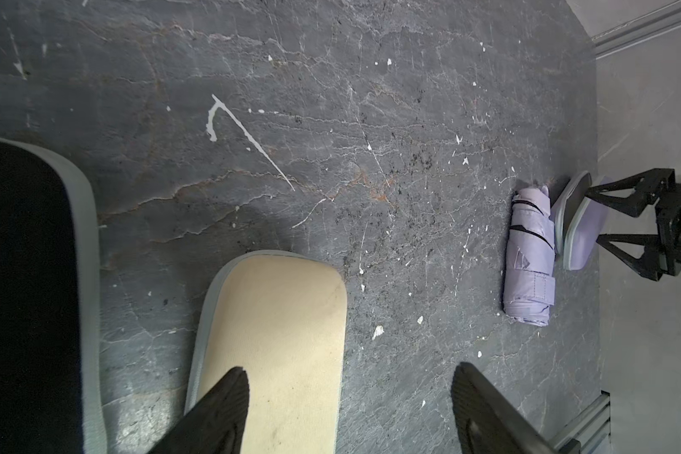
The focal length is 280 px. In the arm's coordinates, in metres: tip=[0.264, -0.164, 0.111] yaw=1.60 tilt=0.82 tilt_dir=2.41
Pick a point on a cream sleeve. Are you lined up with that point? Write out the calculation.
Cream sleeve: pixel (280, 315)
Where the gripper would land if lowered vertically: (286, 344)
Offset right in the picture ≈ -0.004 m
Offset up in the picture ≈ 0.013 m
Picture right, in the arm's axes = (cos(yaw), sin(yaw)) = (cos(1.60), sin(1.60)) = (-0.029, 1.000)
Picture up, in the arm's axes = (-sin(yaw), cos(yaw)) = (-1.000, -0.029)
Move = offset right × picture right + offset up × picture up = -0.004 × (-0.029, 1.000) + 0.013 × (-1.000, -0.029) = (-0.013, -0.004) m
Goal = tip + move = (0.264, -0.164) + (-0.013, -0.004) = (0.251, -0.168) m
Length of the move = √((-0.013)² + (-0.004)²) = 0.014 m
Lined up (within 0.02 m)? 0.014 < 0.02, so yes
